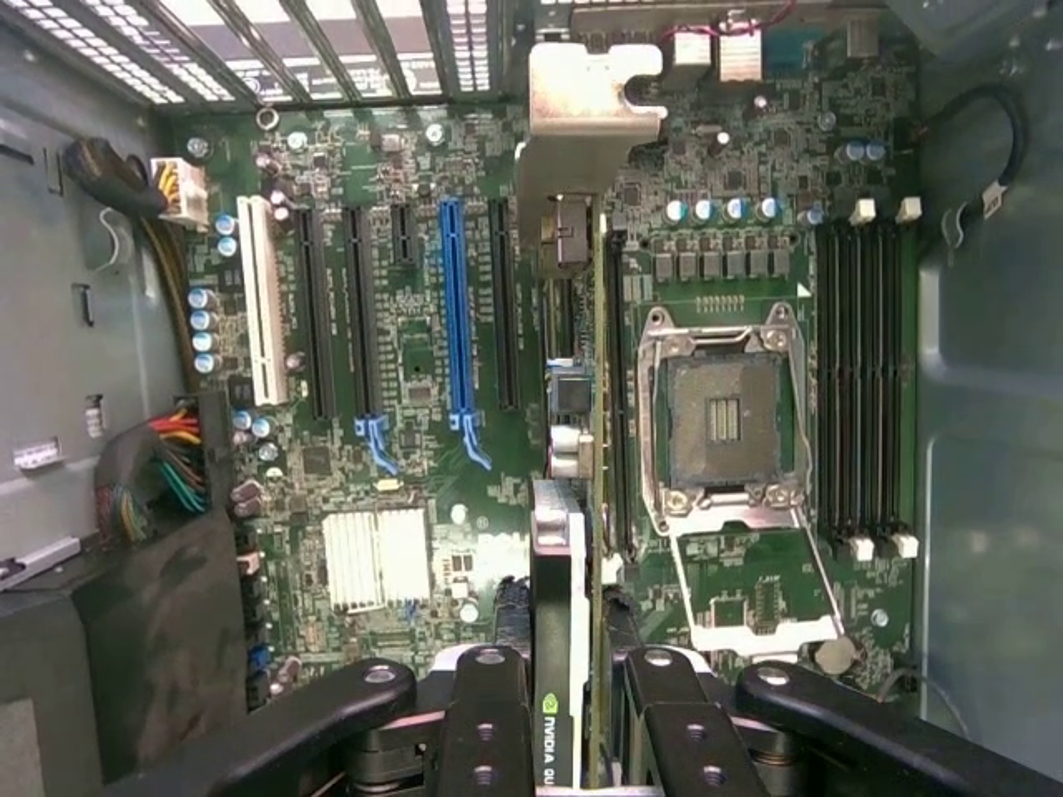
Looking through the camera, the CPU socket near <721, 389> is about 29.2 centimeters away.
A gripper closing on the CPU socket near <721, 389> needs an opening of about 7.5 centimeters.
